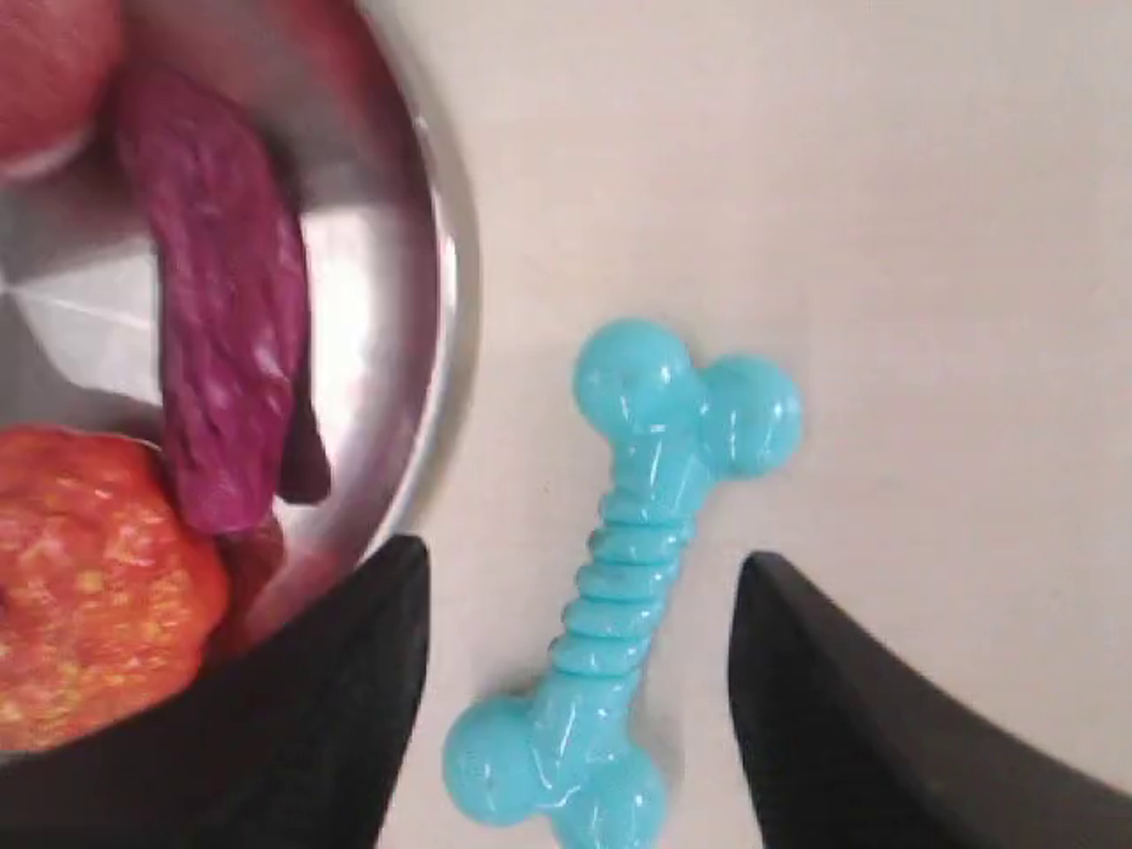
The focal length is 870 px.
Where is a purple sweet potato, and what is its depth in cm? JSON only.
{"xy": [214, 299], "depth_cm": 21.8}
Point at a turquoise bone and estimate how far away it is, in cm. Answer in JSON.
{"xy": [623, 595], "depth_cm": 22.6}
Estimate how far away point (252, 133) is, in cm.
22.8
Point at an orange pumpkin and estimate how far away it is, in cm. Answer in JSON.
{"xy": [80, 595], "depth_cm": 20.3}
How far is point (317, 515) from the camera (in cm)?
24.9
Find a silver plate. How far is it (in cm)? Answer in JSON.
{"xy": [434, 264], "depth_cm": 24.4}
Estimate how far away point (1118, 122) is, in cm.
23.7
